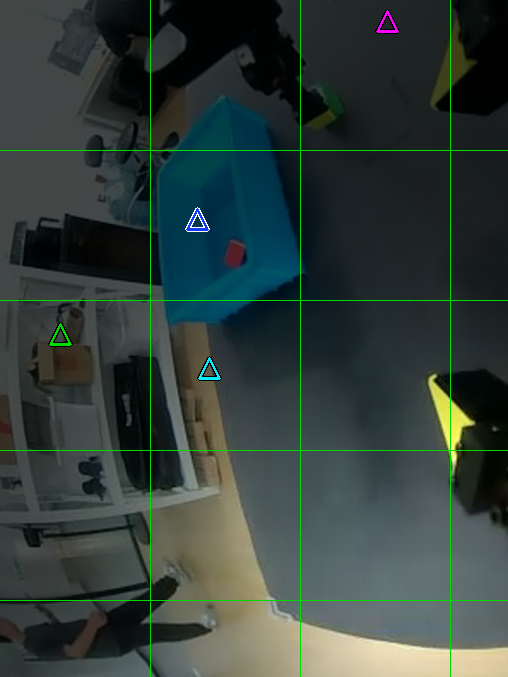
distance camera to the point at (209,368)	1839 millimeters
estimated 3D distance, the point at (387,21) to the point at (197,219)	355 millimeters
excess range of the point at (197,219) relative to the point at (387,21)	236 millimeters
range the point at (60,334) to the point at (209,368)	894 millimeters
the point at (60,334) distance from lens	1875 millimeters
